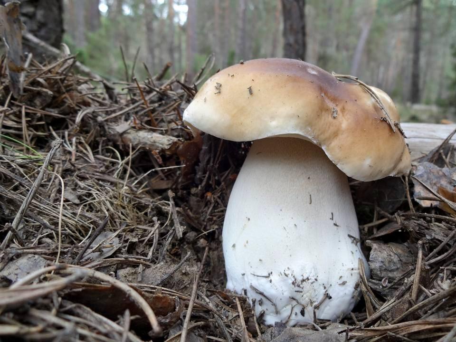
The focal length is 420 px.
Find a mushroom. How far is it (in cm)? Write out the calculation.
Pixel: (297, 182)
Opposite edges: (293, 60), (303, 322)
Size in pixels = sqrt((303 - 293)^2 + (322 - 60)^2) = 262 px
Real size ≈ 13.1 cm
Depth = focal length * real size / size in pixels = 420 * 13.1 / 262 = 21.0 cm
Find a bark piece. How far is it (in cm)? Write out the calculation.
Pixel: (389, 260)
Opposite edges: (369, 257), (414, 262)
Size in pixels = sqrt((414 - 369)^2 + (262 - 257)^2) = 45 px
Real size ≈ 2.4 cm
Depth = focal length * real size / size in pixels = 420 * 2.4 / 45 = 22.4 cm
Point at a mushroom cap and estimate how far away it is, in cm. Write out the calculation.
Pixel: (303, 113)
Opposite edges: (202, 87), (407, 147)
Size in pixels = sqrt((407 - 202)^2 + (147 - 87)^2) = 214 px
Real size ≈ 10.0 cm
Depth = focal length * real size / size in pixels = 420 * 10.0 / 214 = 19.6 cm
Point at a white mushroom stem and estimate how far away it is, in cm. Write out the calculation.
Pixel: (292, 234)
Opposite edges: (277, 137), (307, 321)
Size in pixels = sqrt((307 - 277)^2 + (321 - 137)^2) = 186 px
Real size ≈ 9.6 cm
Depth = focal length * real size / size in pixels = 420 * 9.6 / 186 = 21.7 cm
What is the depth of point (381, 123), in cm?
20.5
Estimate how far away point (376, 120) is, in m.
0.204
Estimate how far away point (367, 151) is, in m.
0.196
